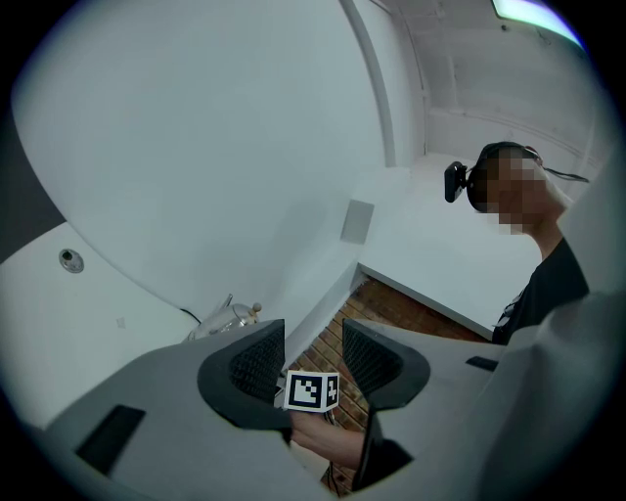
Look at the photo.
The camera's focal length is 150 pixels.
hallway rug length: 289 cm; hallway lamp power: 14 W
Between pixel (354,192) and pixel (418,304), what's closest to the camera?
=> The closer one is pixel (418,304).
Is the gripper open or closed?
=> The gripper is open.
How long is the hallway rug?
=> 289 cm
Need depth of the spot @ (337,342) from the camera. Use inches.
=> Approximately 25.7 inches.
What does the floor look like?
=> Brown wooden planks
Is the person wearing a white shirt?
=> No, the person's shirt is black.
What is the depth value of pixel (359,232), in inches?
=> Looks like 29.4 inches.
